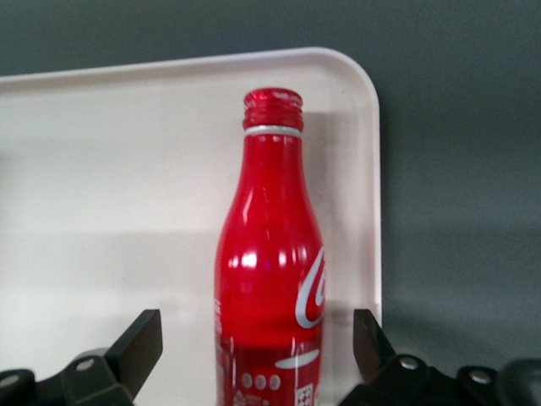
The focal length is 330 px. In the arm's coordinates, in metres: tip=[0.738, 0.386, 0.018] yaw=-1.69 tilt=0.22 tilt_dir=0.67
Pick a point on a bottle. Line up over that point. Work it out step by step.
Bottle: pixel (269, 278)
Spot straight below the gripper: (253, 315)
Gap right in the picture ≈ 0.010 m
Gap up in the picture ≈ 0.020 m
Picture right, in the arm's axes = (cos(yaw), sin(yaw)) = (cos(-1.69), sin(-1.69)) = (-0.119, -0.993)
Picture up, in the arm's axes = (-sin(yaw), cos(yaw)) = (0.993, -0.119)
Move = gap right × picture right + gap up × picture up = 0.010 × (-0.119, -0.993) + 0.020 × (0.993, -0.119) = (0.019, -0.012) m
New position = tip + move = (0.738, 0.386) + (0.019, -0.012) = (0.757, 0.374) m
Distance to move = √(0.019² + (-0.012)²) = 0.022 m
Already lined up (within 0.02 m)? 0.022 ≥ 0.02, so no
